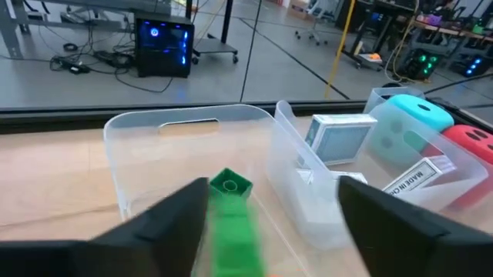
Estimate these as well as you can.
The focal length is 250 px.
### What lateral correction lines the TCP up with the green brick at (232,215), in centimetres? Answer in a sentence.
The left-right offset of the green brick at (232,215) with respect to the end effector is 2.2 cm to the left.

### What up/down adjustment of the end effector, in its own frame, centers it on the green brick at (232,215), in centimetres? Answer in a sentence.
The TCP, moving up or down in the tool frame to center on the green brick at (232,215), needs to go 6.1 cm down.

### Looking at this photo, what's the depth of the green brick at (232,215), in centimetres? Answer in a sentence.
The image puts the green brick at (232,215) at a depth of 18.7 cm.

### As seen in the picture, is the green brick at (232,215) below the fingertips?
Yes.

